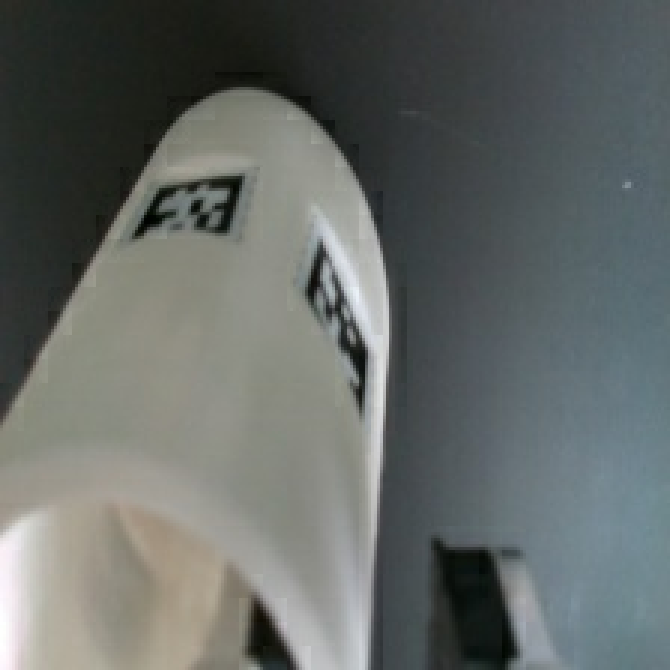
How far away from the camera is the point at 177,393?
6.8cm

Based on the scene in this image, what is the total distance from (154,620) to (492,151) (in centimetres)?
12.4

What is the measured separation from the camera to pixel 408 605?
0.589ft

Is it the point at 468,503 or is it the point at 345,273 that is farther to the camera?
the point at 468,503

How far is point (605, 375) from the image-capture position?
161 mm

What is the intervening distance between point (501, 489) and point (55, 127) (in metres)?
0.162

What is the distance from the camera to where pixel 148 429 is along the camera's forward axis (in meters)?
0.064

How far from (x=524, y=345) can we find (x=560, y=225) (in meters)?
0.024

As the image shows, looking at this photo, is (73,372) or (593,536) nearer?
(73,372)

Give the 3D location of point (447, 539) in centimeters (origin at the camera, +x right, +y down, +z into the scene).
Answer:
(4.0, 4.4, 17.4)

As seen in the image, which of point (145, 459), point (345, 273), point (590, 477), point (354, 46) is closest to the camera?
point (145, 459)

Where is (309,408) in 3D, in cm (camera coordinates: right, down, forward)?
(-0.5, 0.8, 8.2)

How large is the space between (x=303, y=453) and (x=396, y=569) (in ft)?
0.364

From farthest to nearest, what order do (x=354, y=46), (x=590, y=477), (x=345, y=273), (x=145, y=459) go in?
(x=590, y=477) → (x=354, y=46) → (x=345, y=273) → (x=145, y=459)

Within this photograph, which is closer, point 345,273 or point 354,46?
point 345,273

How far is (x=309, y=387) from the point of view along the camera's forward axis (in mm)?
84

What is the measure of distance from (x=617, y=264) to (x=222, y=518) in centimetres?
14.1

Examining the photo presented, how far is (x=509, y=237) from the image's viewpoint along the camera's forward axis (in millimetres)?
152

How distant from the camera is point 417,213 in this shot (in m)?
0.151

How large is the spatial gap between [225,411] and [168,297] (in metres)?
0.016

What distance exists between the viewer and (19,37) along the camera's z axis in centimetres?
14.2

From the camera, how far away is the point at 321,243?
0.107 meters

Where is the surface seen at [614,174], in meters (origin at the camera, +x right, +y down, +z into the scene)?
(0.086, -0.027, 0.148)
